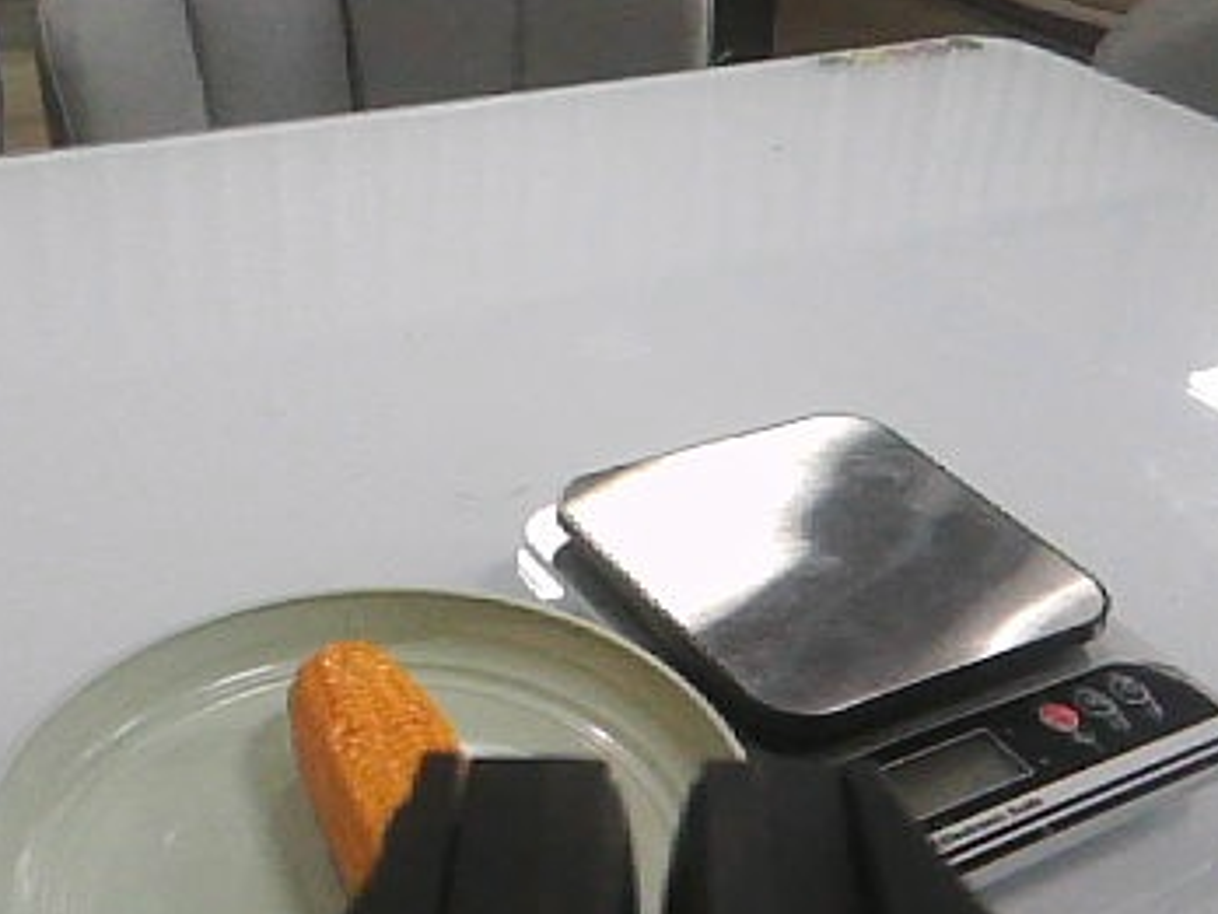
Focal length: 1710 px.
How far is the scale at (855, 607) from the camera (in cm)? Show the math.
Actual size ≈ 19.7 cm
Edges: (646, 459), (1136, 815)
Size in pixels = √((1136 − 646)² + (815 − 459)²) = 606 px
Distance from the camera = focal length × actual size ÷ size in pixels = 1710 × 19.7 ÷ 606 = 55.6 cm
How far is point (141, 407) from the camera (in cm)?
67.2
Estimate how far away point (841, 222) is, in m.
0.889
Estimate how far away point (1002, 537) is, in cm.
56.0
